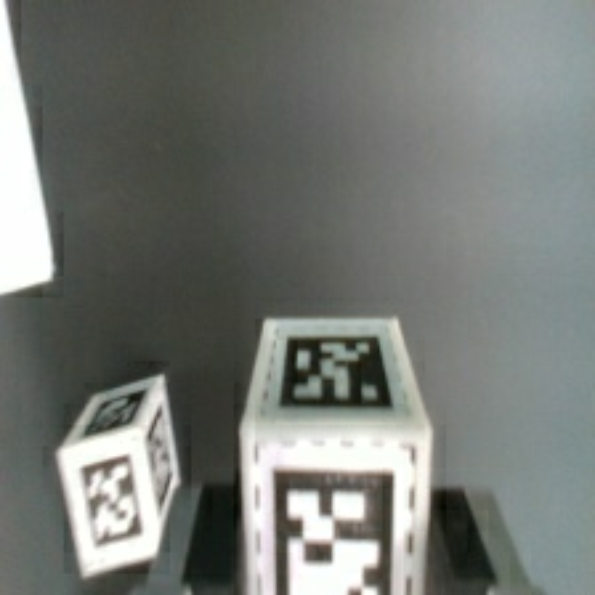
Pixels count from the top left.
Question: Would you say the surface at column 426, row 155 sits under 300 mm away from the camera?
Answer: Yes.

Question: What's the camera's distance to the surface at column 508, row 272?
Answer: 177 mm.

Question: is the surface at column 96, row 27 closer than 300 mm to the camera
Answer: Yes.

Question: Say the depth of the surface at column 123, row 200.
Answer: 168 mm.

